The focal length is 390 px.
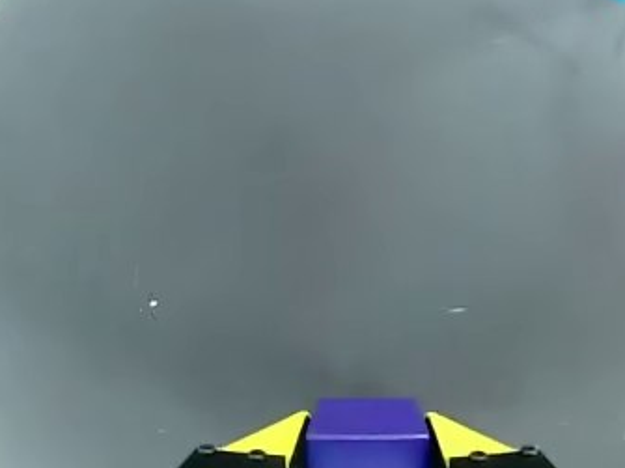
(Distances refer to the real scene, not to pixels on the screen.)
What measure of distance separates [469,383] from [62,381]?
16.9 centimetres

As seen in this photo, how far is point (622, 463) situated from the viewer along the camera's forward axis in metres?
0.111

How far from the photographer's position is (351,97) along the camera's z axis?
0.440 feet

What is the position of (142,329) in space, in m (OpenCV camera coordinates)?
(-0.066, 0.034, 0.137)

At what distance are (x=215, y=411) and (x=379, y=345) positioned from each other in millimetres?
66

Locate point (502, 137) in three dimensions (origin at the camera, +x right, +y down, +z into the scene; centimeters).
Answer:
(6.8, -3.7, 12.8)

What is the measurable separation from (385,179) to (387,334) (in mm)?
52

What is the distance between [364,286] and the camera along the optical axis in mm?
129

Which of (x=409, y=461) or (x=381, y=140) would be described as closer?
(x=409, y=461)

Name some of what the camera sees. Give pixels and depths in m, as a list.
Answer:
- purple cube [368,461]: 0.087 m

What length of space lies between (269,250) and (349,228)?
28mm

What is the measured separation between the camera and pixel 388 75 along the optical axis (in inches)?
5.25

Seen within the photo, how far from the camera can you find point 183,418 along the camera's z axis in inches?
5.24

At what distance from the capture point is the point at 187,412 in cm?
13.3

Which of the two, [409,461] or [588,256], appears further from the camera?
[588,256]

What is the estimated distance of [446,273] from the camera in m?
0.126

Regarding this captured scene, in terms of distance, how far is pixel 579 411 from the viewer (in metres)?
0.116
